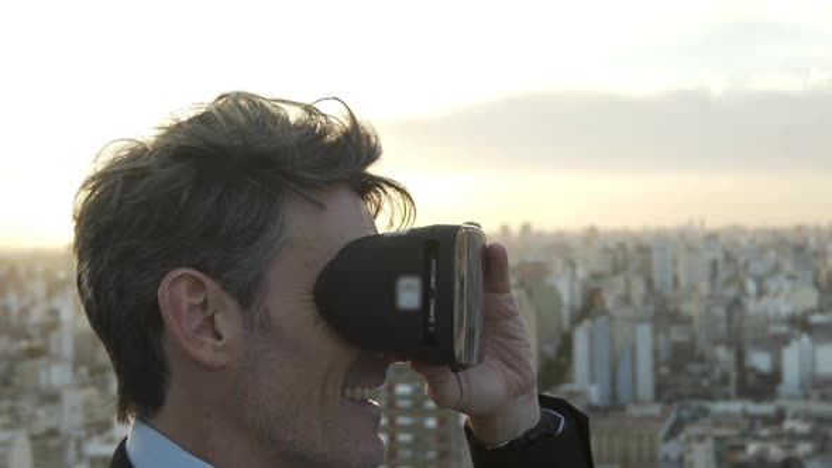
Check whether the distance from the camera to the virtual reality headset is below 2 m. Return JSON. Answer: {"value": true}
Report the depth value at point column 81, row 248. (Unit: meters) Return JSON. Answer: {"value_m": 1.56}
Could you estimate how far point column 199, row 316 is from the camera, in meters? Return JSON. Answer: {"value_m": 1.52}
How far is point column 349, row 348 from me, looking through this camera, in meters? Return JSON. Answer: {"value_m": 1.52}
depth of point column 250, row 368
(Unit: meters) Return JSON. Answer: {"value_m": 1.52}
